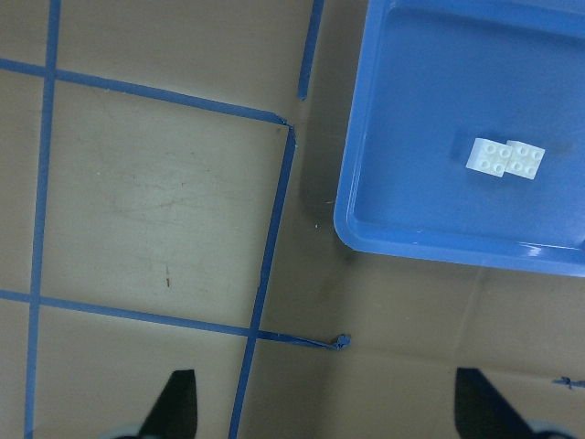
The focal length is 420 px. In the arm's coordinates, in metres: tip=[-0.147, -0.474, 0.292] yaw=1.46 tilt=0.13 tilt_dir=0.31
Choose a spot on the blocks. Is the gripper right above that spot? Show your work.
Blocks: pixel (505, 156)
Going straight down, the gripper lands at: (291, 212)
Error right in the image ≈ 0.217 m
Error up in the image ≈ 0.056 m
Image right, in the arm's axes = (cos(yaw), sin(yaw)) = (cos(1.46), sin(1.46)) = (0.111, 0.994)
Image up, in the arm's axes = (-sin(yaw), cos(yaw)) = (-0.994, 0.111)
Move = error right × image right + error up × image up = 0.217 × (0.111, 0.994) + 0.056 × (-0.994, 0.111) = (-0.032, 0.222) m
New position = tip + move = (-0.147, -0.474) + (-0.032, 0.222) = (-0.179, -0.252) m
Length of the move = √((-0.032)² + 0.222²) = 0.224 m
Lined up (within 0.02 m)? 0.224 ≥ 0.02, so no
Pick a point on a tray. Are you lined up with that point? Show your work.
Tray: pixel (430, 245)
Going straight down, the gripper lands at: (291, 212)
Error right in the image ≈ 0.144 m
Error up in the image ≈ -0.034 m
Image right, in the arm's axes = (cos(yaw), sin(yaw)) = (cos(1.46), sin(1.46)) = (0.111, 0.994)
Image up, in the arm's axes = (-sin(yaw), cos(yaw)) = (-0.994, 0.111)
Move = error right × image right + error up × image up = 0.144 × (0.111, 0.994) + (-0.034) × (-0.994, 0.111) = (0.050, 0.139) m
New position = tip + move = (-0.147, -0.474) + (0.050, 0.139) = (-0.097, -0.335) m
Length of the move = √(0.050² + 0.139²) = 0.148 m
Lined up (within 0.02 m)? 0.148 ≥ 0.02, so no
